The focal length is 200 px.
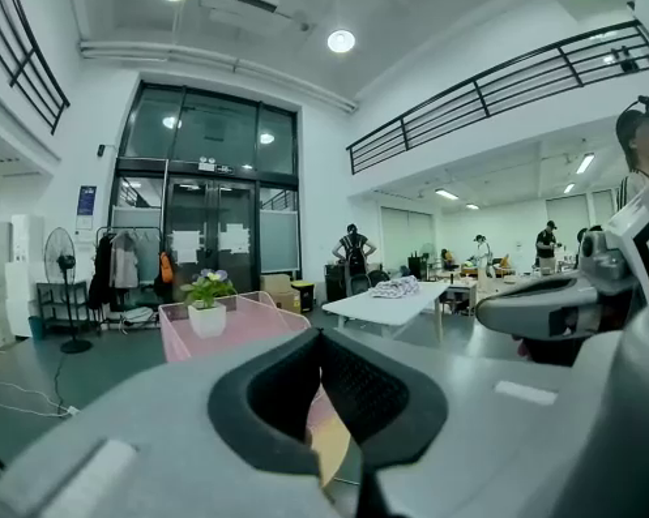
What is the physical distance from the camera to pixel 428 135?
2.855m

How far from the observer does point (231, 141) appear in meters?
3.248

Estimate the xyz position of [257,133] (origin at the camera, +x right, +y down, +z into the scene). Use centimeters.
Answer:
(-140.7, -262.8, 351.2)

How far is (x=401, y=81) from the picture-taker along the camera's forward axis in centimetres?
304.2

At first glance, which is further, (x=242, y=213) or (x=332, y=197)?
(x=332, y=197)

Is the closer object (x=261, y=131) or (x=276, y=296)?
(x=276, y=296)

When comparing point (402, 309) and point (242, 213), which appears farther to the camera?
point (242, 213)

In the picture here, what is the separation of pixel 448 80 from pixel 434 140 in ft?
4.053

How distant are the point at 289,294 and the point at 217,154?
291.2cm

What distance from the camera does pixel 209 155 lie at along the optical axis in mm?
3024

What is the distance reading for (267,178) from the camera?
3.613m

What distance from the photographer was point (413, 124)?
9.982 ft

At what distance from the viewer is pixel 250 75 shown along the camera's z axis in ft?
9.231

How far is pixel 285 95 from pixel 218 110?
151.6 cm

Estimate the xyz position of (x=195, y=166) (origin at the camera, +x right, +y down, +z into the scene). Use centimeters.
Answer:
(-226.0, -157.0, 279.6)

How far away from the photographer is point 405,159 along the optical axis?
3.220 metres

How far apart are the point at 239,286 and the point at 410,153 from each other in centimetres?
396.9

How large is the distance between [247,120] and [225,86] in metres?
0.862

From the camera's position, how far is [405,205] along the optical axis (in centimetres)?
588.7

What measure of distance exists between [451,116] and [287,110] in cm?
355.5

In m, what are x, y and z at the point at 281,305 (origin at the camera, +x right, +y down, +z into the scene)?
(-0.666, 0.742, 3.027)
